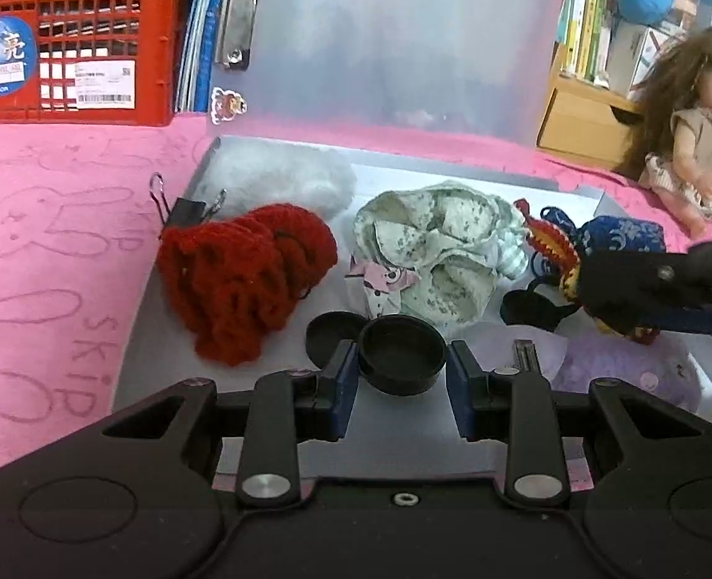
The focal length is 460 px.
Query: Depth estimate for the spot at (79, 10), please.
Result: Approximately 289 mm.
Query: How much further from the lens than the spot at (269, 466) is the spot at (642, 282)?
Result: Approximately 67 mm.
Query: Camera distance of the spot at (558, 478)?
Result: Approximately 62 mm.
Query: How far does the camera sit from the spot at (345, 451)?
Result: Approximately 165 mm.
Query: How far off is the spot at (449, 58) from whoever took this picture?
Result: Approximately 388 mm.
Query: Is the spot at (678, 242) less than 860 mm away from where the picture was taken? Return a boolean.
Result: True
